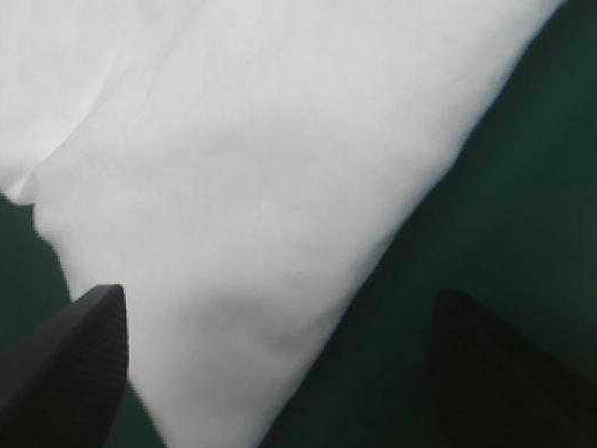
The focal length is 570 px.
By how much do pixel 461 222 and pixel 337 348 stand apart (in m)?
0.048

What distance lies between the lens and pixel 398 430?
0.144 m

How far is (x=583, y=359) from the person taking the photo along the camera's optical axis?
0.125 metres

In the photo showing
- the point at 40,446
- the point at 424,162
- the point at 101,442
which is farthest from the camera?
the point at 424,162

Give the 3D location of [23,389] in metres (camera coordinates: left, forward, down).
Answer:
(0.038, 0.079, 0.023)

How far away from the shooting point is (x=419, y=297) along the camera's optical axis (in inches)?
5.83

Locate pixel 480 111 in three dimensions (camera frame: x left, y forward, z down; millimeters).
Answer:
(-46, 146, -29)

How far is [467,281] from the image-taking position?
14.1cm

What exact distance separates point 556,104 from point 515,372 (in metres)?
0.072

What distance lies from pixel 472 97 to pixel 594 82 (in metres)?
0.027

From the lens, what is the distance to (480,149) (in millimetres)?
144

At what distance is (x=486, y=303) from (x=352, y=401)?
44 millimetres

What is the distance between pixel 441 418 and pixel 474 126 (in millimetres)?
70

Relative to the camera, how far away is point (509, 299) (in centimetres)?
13.5

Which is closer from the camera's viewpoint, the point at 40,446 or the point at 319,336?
the point at 40,446

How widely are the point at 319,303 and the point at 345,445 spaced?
3.6 centimetres

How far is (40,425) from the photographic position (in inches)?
3.25

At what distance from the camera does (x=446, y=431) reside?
4.63 inches

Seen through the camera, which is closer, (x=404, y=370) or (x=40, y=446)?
(x=40, y=446)

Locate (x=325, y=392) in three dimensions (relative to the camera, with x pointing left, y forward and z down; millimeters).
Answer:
(-7, 161, 46)

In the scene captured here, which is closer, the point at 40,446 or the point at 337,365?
the point at 40,446

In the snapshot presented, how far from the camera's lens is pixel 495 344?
0.322ft

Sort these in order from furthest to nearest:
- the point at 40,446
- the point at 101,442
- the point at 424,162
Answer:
the point at 424,162, the point at 101,442, the point at 40,446
